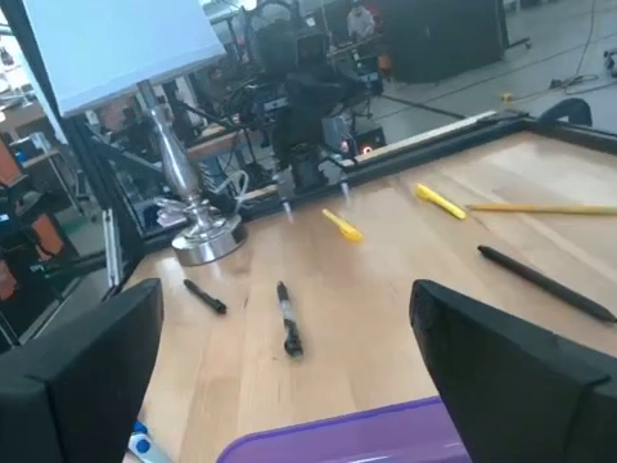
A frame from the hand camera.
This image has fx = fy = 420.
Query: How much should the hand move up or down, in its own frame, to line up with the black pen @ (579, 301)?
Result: 9.9 cm down
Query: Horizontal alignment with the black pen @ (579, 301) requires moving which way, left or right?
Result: Right
